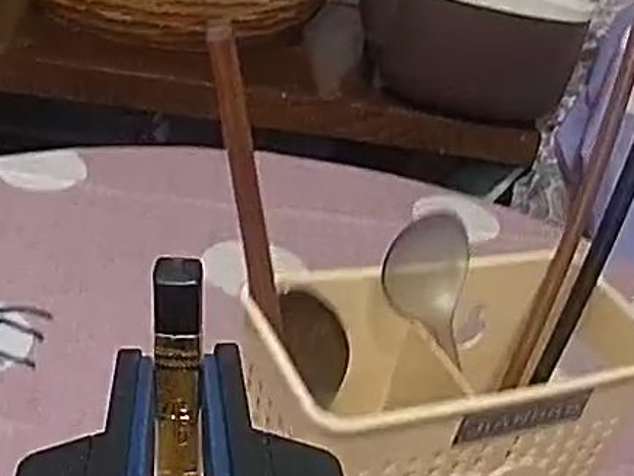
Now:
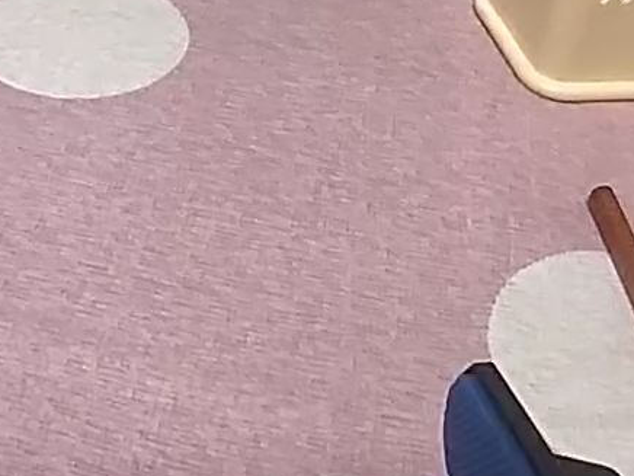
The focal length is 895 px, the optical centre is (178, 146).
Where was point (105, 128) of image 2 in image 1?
out of view
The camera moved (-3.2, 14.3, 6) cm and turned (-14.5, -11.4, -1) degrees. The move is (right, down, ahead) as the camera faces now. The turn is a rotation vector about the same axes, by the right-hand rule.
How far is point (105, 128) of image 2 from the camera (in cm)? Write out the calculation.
In image 1: out of view, so can't triangulate
Depth ≈ 24.6 cm
